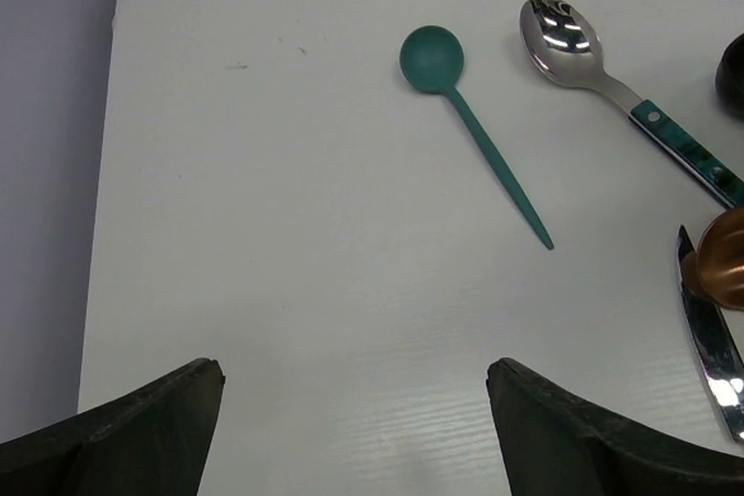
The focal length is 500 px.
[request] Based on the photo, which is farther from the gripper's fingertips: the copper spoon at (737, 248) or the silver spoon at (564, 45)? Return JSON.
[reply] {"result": "silver spoon"}
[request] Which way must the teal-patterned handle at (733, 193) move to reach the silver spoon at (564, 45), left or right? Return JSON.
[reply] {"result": "left"}
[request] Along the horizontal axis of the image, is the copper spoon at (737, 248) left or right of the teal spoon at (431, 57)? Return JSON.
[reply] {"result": "right"}
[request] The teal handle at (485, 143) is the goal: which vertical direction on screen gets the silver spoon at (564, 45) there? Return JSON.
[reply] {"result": "down"}
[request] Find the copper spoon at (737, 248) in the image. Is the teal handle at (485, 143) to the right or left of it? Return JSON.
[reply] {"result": "left"}
